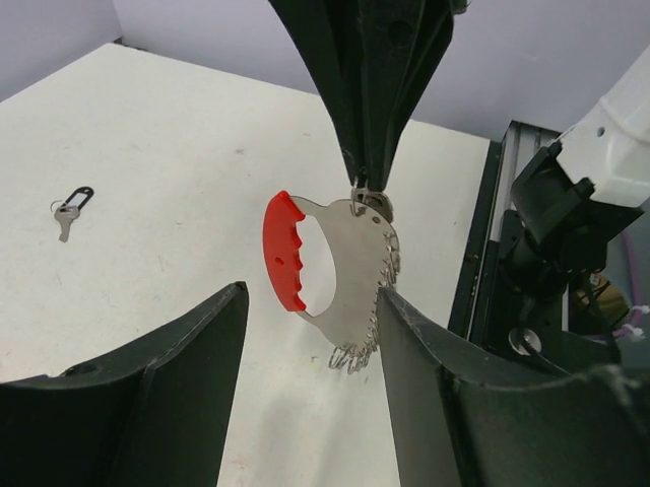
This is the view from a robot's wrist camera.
Query: Tell me the distance from the viewpoint to the point at (85,192).
A. 19 inches
B. 13 inches
C. 9 inches
D. 27 inches
Result: A.
Query: Tell me the distance between the camera and the point at (194,68).
A. 57 inches
B. 13 inches
C. 27 inches
Result: C.
Query: What's the extra depth of the point at (25,125) beyond the point at (333,120)?
A. 26 inches
B. 69 inches
C. 16 inches
D. 42 inches
Result: C.
Query: I want to know how far the red grip @ (283,252) is from the camera.
A. 6 inches
B. 10 inches
Result: B.
Query: Find the depth of the point at (66,254).
A. 11 inches
B. 5 inches
C. 7 inches
D. 17 inches
Result: D.
Query: Tell me the distance from the viewpoint to the point at (411,340).
A. 2 inches
B. 4 inches
Result: B.
Query: Estimate the distance between the camera and the point at (294,111).
A. 14 inches
B. 24 inches
Result: B.
